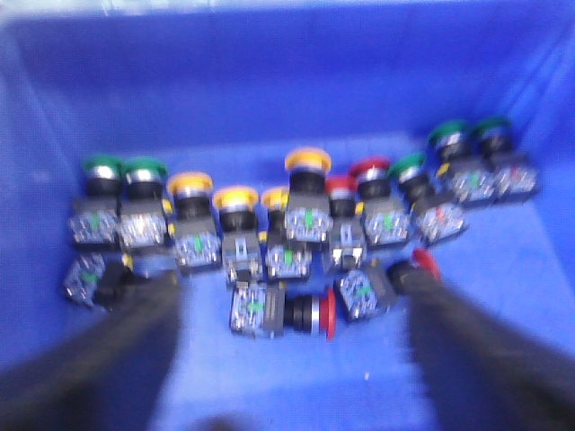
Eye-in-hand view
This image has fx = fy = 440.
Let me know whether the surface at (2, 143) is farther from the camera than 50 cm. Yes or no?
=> No
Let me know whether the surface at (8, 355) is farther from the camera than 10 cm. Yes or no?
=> Yes
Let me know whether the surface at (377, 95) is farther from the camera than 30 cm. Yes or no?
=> Yes
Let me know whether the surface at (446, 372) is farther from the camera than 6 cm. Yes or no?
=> Yes
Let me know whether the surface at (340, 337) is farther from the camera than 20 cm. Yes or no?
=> Yes
